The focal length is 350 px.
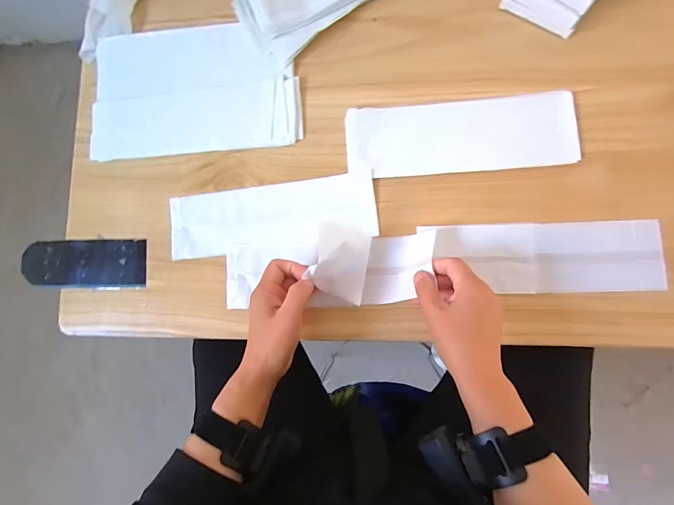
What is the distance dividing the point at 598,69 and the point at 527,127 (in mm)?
107

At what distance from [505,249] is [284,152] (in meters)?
0.28

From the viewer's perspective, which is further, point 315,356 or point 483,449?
point 315,356

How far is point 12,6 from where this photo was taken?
3.479 ft

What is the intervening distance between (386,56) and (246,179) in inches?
9.09

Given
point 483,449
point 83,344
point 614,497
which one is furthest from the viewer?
point 83,344

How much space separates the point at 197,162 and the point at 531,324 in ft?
1.40

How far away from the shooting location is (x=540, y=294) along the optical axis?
38.0cm

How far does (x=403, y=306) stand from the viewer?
0.39 m

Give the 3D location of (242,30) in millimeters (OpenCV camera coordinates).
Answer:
(-117, -274, 435)

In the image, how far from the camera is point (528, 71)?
0.41 meters

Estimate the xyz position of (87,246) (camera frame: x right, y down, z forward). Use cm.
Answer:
(-31.5, -0.8, 44.7)

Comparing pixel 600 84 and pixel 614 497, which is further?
pixel 614 497

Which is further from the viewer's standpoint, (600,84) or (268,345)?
(600,84)

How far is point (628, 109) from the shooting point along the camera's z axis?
0.38 meters

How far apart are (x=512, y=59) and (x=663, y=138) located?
7.06 inches

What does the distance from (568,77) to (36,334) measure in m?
1.23

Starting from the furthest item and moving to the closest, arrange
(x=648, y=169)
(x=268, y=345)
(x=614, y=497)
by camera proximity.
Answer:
(x=614, y=497), (x=648, y=169), (x=268, y=345)

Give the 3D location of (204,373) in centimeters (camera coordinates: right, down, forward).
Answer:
(-17.5, 16.0, 46.9)

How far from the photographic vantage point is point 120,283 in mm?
436

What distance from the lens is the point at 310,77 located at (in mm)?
435

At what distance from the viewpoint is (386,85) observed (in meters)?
0.44

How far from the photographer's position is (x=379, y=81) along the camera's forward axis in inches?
17.17
